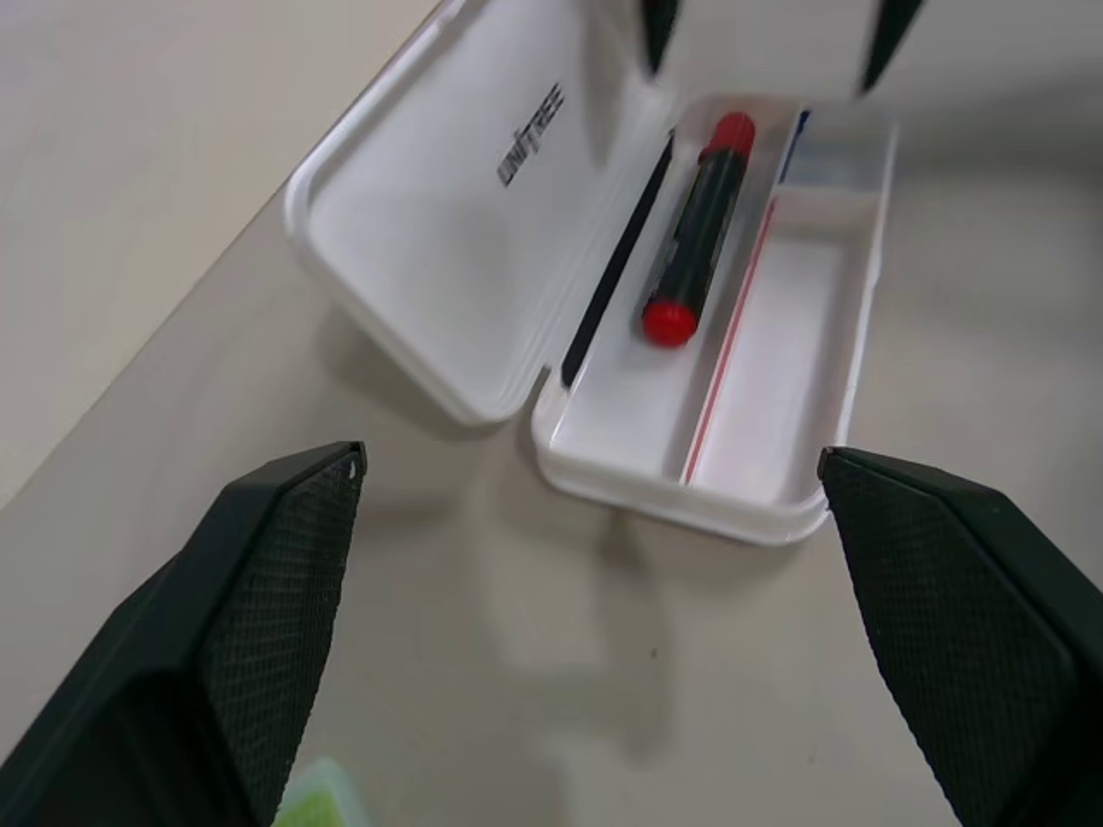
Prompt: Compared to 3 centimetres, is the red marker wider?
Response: no

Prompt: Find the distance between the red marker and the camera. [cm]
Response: about 25.2 centimetres

